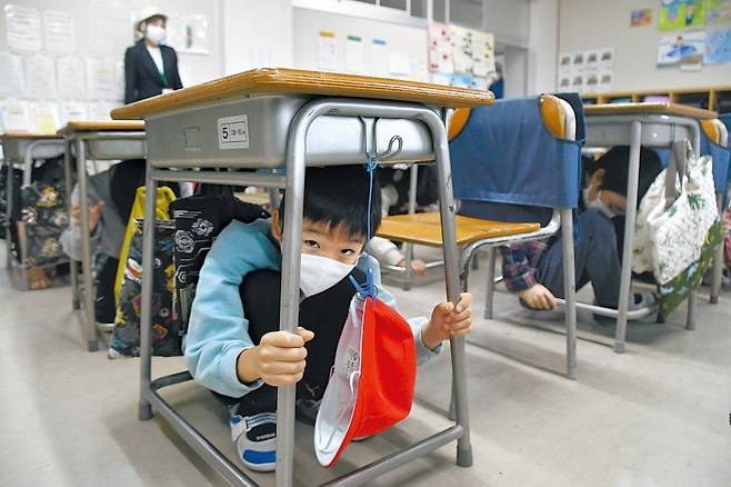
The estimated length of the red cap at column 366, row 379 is one foot.
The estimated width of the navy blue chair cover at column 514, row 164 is one foot.
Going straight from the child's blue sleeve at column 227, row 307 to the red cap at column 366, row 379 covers one foot.
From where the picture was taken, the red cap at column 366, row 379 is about four feet away.
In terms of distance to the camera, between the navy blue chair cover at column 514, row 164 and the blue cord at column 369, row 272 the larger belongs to the navy blue chair cover.
